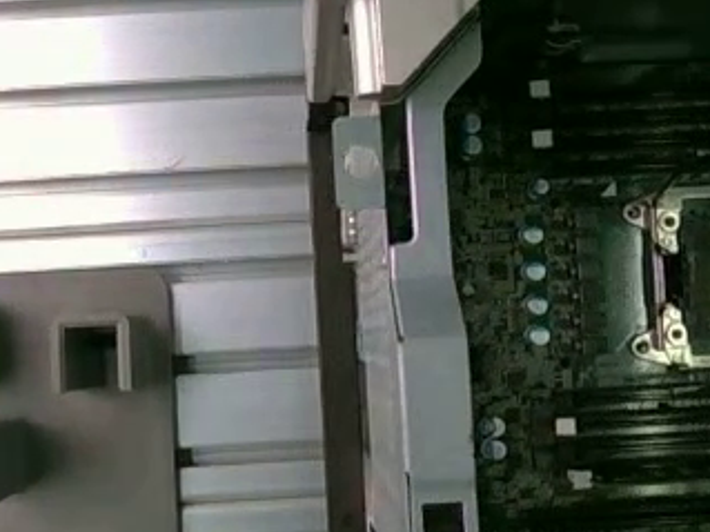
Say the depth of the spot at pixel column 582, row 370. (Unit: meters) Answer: 0.367
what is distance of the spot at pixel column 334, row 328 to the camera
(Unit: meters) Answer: 0.365
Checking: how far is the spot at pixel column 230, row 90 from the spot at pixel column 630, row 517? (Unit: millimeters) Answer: 247
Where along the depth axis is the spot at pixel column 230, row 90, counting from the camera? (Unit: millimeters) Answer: 387
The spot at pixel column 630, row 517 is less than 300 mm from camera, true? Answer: No.
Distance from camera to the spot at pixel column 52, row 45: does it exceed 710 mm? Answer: No.
